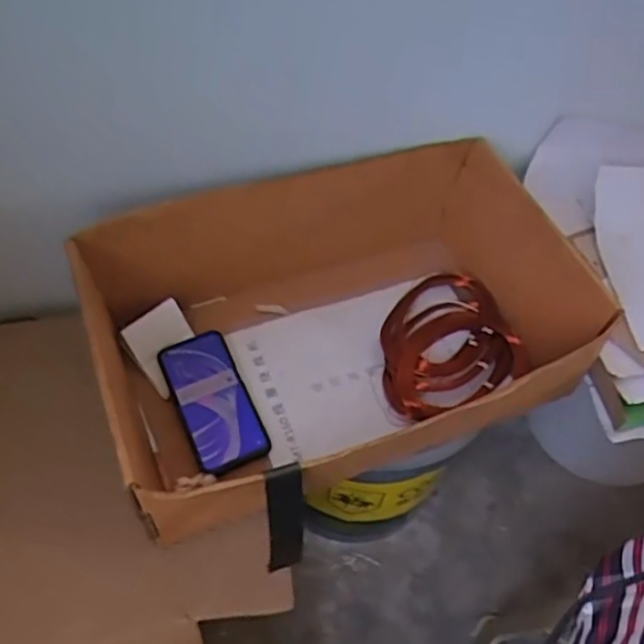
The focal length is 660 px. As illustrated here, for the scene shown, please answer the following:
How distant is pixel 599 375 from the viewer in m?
0.74

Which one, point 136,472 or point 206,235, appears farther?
point 206,235

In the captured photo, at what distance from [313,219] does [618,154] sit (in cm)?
42.0

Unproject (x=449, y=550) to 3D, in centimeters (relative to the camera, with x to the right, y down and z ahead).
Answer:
(20.5, 36.9, 107.0)

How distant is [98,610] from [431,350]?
0.45 metres

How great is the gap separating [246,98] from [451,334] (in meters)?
0.37

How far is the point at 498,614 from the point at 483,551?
0.10m

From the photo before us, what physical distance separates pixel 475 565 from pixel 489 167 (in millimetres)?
637

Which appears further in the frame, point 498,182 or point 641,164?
point 641,164

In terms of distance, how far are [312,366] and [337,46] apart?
36.0 cm

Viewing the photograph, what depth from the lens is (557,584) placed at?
1.05m

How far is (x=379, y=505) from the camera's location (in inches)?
35.83

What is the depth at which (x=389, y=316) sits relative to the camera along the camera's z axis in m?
0.86

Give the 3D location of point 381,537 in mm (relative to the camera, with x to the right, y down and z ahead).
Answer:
(96, 346, 1063)

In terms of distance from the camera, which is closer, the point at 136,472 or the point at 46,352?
the point at 136,472

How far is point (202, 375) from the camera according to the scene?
2.474 ft

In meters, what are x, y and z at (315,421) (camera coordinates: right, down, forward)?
(-0.008, 0.112, 0.745)

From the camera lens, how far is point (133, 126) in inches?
34.80

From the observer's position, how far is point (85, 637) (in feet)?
2.03

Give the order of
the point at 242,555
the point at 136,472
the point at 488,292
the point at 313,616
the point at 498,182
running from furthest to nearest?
the point at 313,616 → the point at 488,292 → the point at 498,182 → the point at 242,555 → the point at 136,472

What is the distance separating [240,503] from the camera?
0.65 m

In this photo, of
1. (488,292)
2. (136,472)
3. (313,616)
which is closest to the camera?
(136,472)

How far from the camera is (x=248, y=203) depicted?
778mm
